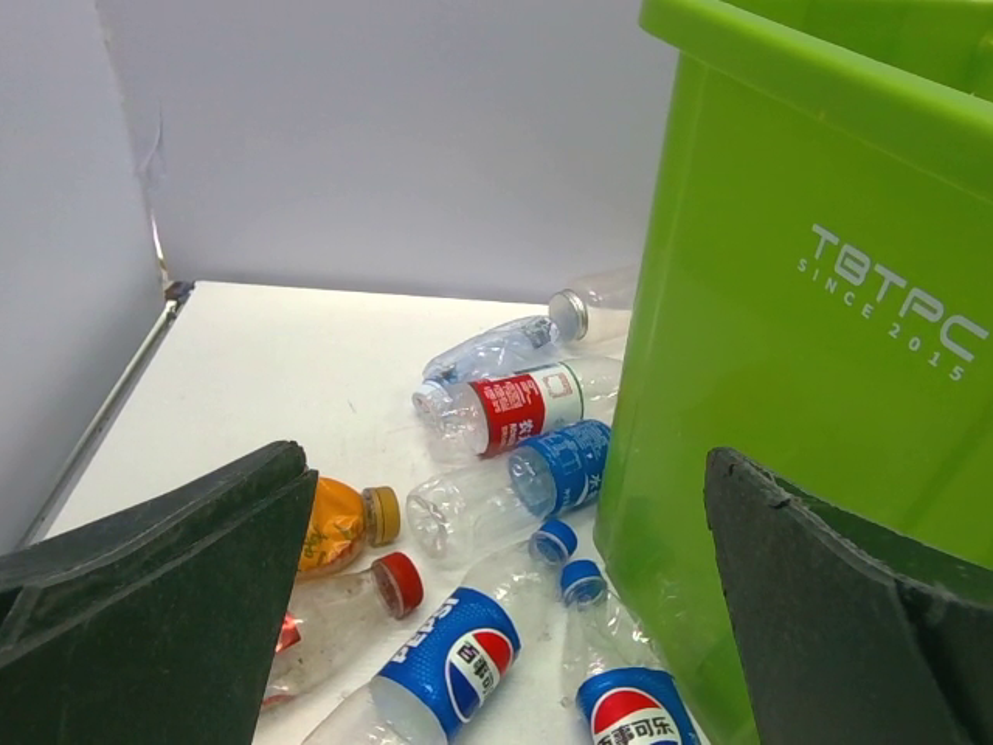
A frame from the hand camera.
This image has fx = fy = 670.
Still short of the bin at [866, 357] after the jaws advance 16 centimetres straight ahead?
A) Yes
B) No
B

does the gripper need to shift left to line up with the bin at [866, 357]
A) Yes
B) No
B

